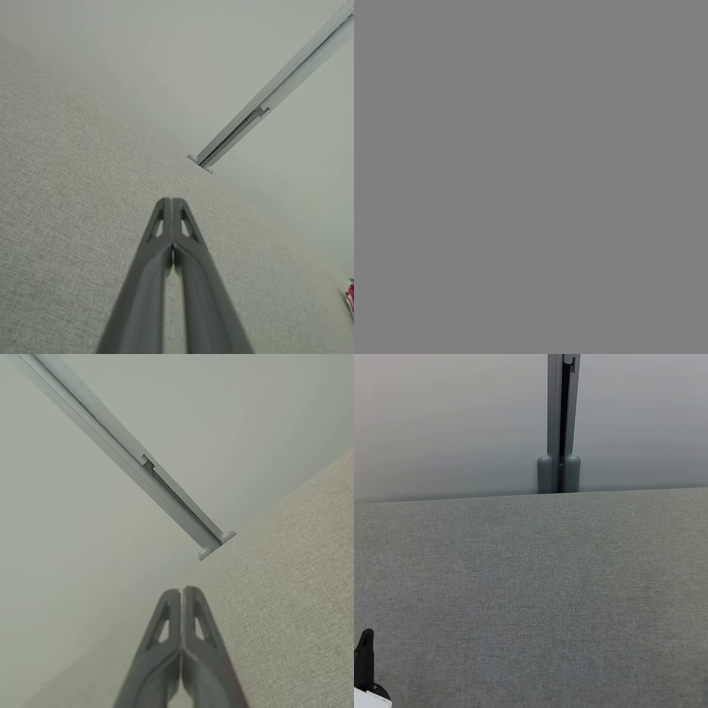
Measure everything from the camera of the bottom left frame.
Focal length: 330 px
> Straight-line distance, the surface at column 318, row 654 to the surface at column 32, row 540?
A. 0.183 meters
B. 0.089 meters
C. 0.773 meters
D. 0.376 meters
C.
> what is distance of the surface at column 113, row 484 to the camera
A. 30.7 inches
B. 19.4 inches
A.
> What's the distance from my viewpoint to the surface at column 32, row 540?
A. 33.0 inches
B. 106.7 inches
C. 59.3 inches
A.
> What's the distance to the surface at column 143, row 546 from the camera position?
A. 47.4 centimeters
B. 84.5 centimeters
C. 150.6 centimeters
B.
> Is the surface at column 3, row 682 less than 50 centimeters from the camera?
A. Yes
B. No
B.
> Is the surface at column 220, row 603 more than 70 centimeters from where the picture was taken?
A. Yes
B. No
B.
